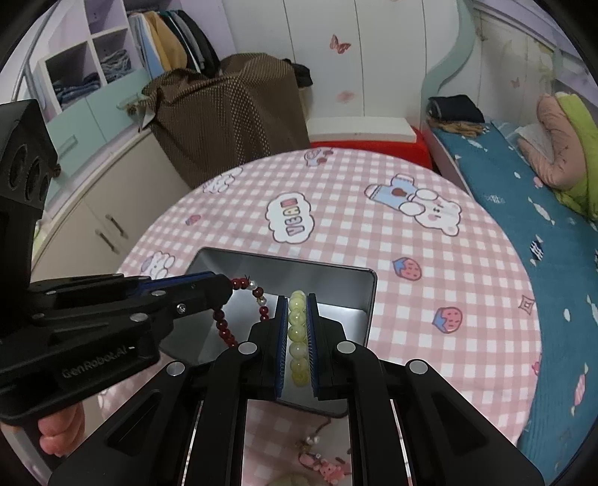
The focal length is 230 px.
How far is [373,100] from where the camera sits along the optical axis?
118.1 centimetres

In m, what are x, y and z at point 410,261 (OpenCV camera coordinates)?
(0.120, 0.013, 0.219)

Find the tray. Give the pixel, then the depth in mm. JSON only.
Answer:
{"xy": [336, 283], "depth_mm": 170}

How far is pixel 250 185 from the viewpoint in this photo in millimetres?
360

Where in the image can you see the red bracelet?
(224, 329)

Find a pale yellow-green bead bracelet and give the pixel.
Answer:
[298, 336]

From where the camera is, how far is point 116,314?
0.062 metres

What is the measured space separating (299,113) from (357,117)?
0.502 meters

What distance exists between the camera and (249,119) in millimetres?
694

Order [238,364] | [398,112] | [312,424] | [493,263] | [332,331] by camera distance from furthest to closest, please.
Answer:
[398,112]
[493,263]
[312,424]
[332,331]
[238,364]

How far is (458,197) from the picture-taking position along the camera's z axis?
262mm

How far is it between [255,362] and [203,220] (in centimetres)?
29.3

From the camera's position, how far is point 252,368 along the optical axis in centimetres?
7.2

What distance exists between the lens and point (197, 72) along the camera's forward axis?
2.815 ft

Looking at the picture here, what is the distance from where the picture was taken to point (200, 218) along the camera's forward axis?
1.086 feet

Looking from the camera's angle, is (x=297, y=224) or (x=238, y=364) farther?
(x=297, y=224)

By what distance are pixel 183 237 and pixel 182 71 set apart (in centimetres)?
104.6

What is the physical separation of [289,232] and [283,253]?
31 mm

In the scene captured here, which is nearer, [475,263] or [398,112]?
[475,263]

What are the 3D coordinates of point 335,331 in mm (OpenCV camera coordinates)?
(17, 35, 92)
